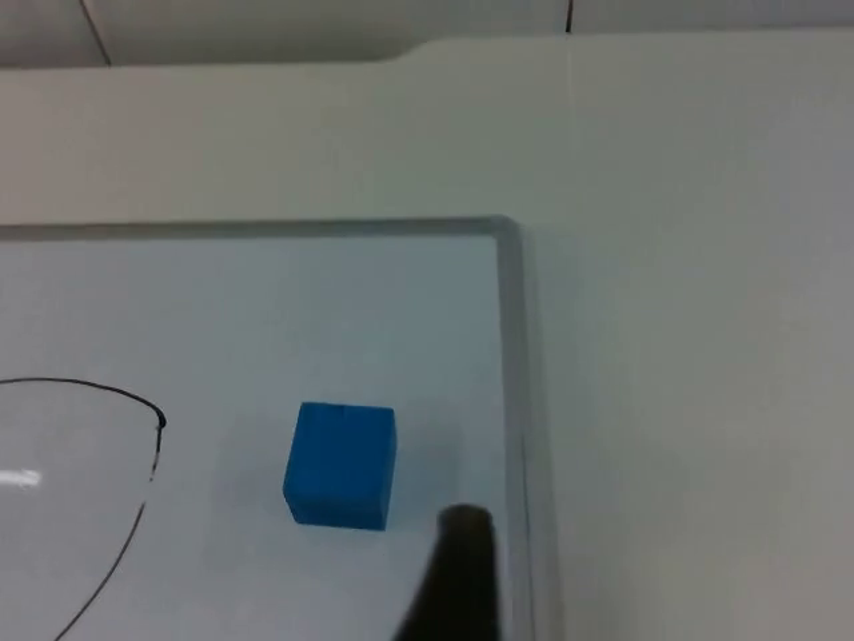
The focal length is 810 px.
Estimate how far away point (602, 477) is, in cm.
45.1
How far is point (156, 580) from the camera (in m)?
0.427
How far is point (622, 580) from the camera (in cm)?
41.9
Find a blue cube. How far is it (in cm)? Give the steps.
Position in the image: (342, 465)
Endpoints: (334, 527), (345, 404)
Size in the image = √((345 − 334)² + (527 − 404)²) = 123 px
Physical size ≈ 6.6 cm
Distance = focal length × physical size ÷ size in the image = 810 × 6.6 ÷ 123 = 43.5 cm
